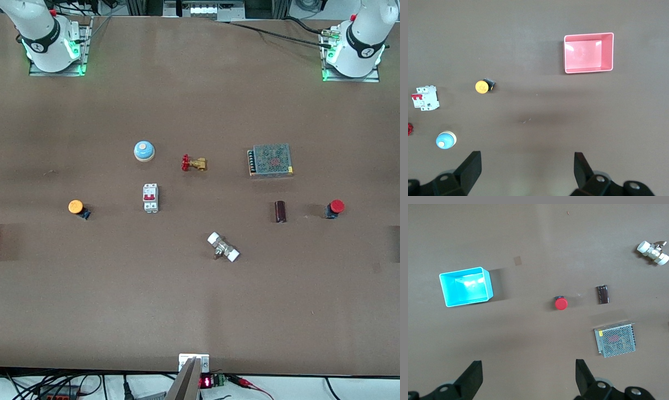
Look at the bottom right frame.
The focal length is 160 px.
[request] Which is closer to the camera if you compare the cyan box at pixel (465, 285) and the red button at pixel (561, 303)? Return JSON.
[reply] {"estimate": "red button"}
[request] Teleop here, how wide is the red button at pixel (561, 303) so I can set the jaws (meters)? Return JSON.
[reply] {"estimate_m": 0.040}
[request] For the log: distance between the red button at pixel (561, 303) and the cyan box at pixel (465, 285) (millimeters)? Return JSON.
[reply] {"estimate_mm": 349}
